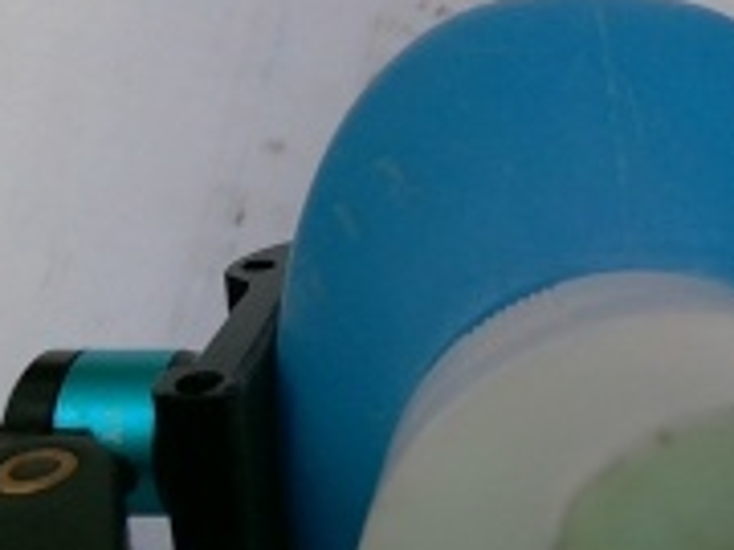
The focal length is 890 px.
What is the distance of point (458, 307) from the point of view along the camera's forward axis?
0.078 meters

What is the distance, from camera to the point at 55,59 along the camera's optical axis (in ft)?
1.182

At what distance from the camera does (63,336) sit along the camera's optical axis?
1.237ft

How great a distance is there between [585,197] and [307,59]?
283 millimetres

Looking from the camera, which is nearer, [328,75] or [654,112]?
[654,112]

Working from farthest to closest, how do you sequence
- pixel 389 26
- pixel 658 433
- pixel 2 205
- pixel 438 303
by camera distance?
pixel 2 205
pixel 389 26
pixel 438 303
pixel 658 433

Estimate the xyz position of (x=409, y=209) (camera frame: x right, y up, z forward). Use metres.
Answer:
(0.004, 0.006, 0.084)

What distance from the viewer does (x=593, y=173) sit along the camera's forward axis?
0.259 feet

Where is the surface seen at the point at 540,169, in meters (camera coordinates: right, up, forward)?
(0.016, 0.010, 0.080)

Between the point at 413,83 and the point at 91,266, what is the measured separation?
11.88 inches

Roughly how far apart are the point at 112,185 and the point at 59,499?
0.306 metres

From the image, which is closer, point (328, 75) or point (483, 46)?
point (483, 46)

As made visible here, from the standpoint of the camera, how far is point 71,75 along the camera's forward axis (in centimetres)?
36.0

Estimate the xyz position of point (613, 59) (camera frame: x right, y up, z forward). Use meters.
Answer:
(0.025, 0.021, 0.086)

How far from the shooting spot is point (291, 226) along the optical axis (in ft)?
1.174

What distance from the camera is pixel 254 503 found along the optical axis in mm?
85

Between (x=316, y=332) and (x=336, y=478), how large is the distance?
14 mm

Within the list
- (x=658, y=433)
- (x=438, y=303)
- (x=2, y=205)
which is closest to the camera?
(x=658, y=433)

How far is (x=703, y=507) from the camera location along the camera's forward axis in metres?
0.052

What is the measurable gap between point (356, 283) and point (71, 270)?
12.16 inches

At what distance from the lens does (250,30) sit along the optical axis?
13.72 inches

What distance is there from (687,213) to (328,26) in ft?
0.936

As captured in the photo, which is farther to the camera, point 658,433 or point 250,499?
point 250,499
